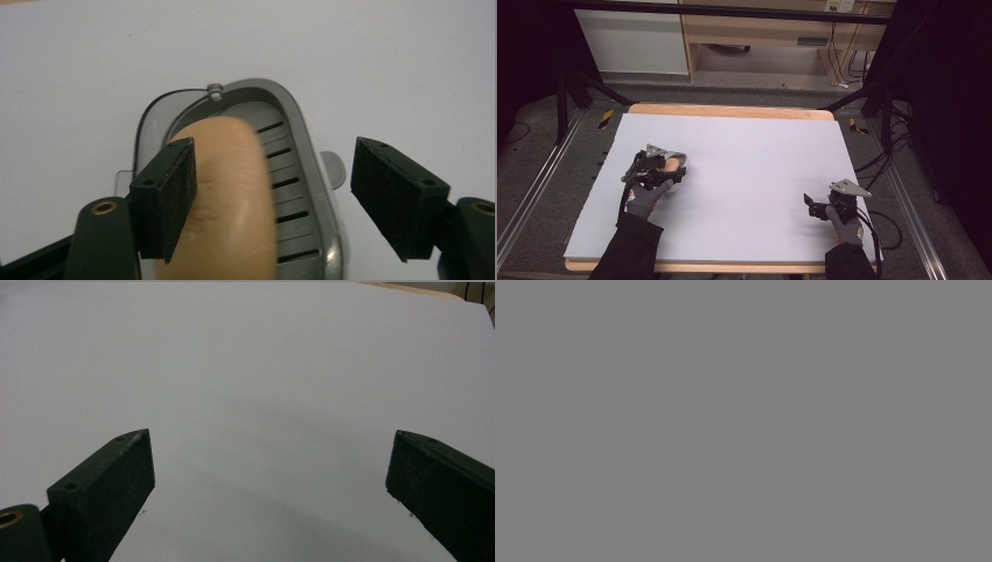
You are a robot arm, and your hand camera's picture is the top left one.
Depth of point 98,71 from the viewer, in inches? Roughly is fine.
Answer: 8
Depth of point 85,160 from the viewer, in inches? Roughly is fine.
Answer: 7
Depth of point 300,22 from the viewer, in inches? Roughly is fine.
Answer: 10
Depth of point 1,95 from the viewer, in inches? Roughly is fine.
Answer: 8
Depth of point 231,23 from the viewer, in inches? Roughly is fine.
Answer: 10
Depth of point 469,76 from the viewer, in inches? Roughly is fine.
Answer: 9
